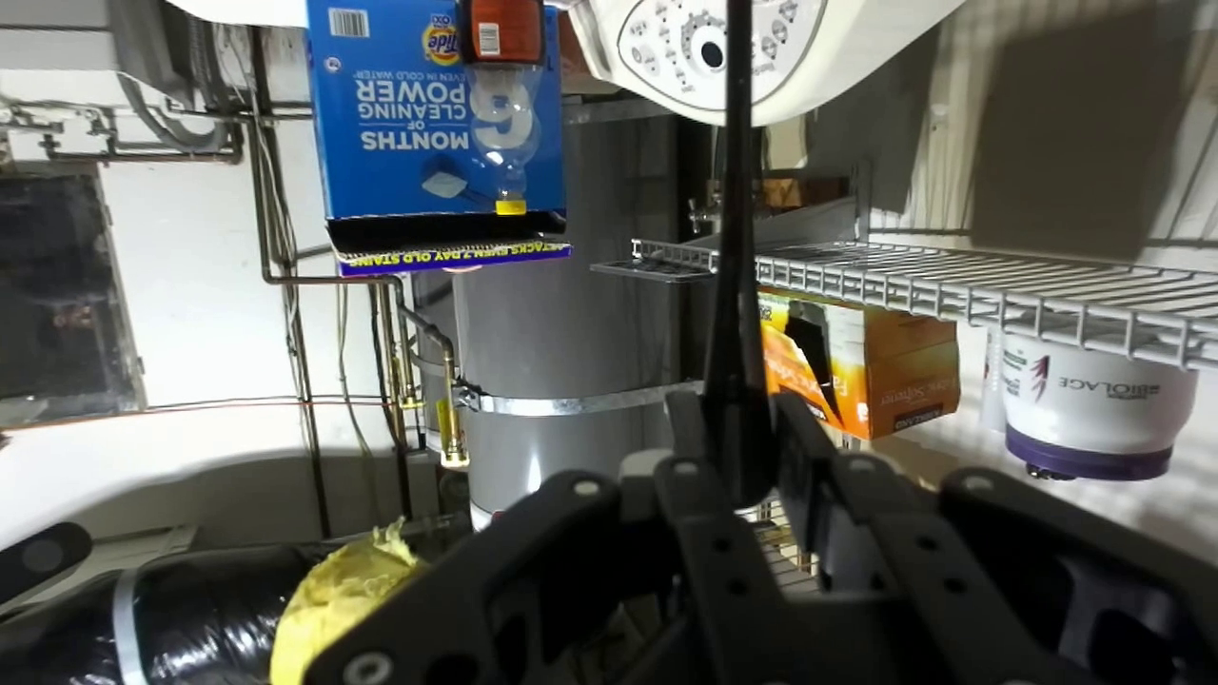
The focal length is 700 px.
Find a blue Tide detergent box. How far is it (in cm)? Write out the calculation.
Pixel: (438, 127)
Edge pixels: (317, 138), (560, 124)
Span in the image = sqrt((560 - 317)**2 + (138 - 124)**2) = 243 px
Physical span ~ 29.2 cm
Depth = focal length * physical span / span in the image = 700 * 29.2 / 243 = 84.1 cm
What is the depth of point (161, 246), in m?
2.149
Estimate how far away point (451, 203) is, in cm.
86.9
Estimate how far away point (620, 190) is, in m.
1.393
